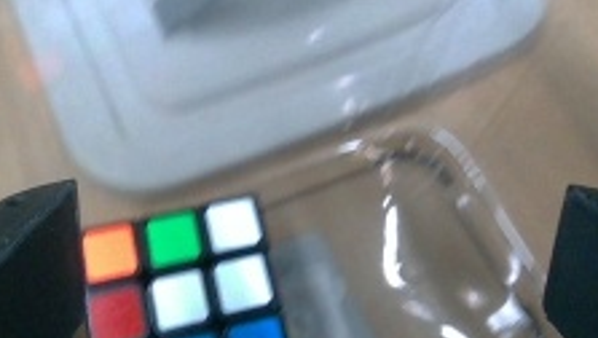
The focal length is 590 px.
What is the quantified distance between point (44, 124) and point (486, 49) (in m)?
0.212

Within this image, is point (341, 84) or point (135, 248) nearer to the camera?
point (135, 248)

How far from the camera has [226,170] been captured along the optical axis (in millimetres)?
252

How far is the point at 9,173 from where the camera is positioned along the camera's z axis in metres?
0.243

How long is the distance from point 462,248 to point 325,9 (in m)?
0.134

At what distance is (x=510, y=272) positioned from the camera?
9.54 inches

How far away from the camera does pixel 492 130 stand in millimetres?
271

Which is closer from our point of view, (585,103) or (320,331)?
(320,331)

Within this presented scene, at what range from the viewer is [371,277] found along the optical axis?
236 millimetres

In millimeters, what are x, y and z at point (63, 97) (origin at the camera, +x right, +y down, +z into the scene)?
(-108, -33, 261)

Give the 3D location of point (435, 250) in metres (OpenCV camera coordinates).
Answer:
(0.056, 0.034, 0.243)

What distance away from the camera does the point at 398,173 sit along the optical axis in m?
0.258

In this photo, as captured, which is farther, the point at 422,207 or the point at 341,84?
the point at 341,84

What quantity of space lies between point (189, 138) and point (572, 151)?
0.171 meters

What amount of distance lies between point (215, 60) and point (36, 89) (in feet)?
0.277

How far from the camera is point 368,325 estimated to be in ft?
0.745

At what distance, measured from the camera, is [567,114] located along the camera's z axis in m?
0.279

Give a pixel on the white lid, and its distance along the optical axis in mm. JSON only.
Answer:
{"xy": [280, 14], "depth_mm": 291}
